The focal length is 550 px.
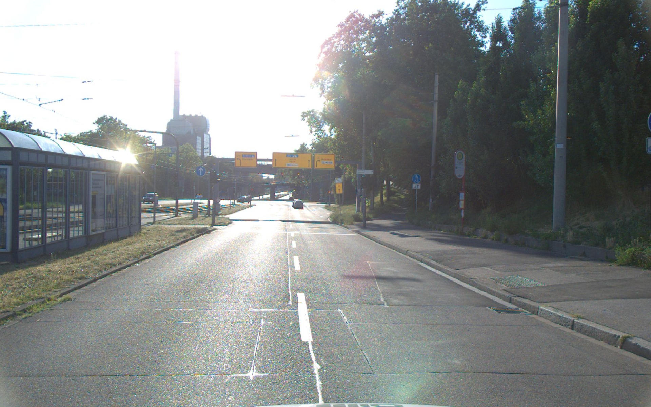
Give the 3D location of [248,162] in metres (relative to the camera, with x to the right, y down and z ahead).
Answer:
(-9.23, -4.06, 61.57)

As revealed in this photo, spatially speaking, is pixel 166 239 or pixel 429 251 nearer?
pixel 429 251

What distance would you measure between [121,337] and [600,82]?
55.7ft

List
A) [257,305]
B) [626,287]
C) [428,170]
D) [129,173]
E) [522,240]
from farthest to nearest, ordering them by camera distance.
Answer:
1. [428,170]
2. [129,173]
3. [522,240]
4. [626,287]
5. [257,305]

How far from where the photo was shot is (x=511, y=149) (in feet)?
80.3

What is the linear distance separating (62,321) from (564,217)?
577 inches

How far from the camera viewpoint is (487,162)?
80.5 ft

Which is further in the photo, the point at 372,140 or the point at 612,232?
the point at 372,140

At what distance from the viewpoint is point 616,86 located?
1654 cm

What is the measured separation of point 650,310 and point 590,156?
1239 cm

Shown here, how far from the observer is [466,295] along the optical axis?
30.8ft

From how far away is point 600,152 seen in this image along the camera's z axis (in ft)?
58.7

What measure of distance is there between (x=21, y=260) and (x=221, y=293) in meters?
6.48

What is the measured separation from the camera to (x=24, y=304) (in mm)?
7415

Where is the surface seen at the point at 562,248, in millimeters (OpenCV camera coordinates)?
(6255, 1234, 14792)

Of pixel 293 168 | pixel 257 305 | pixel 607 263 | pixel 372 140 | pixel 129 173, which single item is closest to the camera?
pixel 257 305

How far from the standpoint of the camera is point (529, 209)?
75.1 ft

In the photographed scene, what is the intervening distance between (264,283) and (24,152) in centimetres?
694

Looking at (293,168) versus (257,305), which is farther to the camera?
(293,168)

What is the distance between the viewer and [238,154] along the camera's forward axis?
61459 millimetres

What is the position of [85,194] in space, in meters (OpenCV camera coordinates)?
(-7.34, -0.15, 16.36)

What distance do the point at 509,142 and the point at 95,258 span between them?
709 inches

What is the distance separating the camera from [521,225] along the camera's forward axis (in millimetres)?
18263
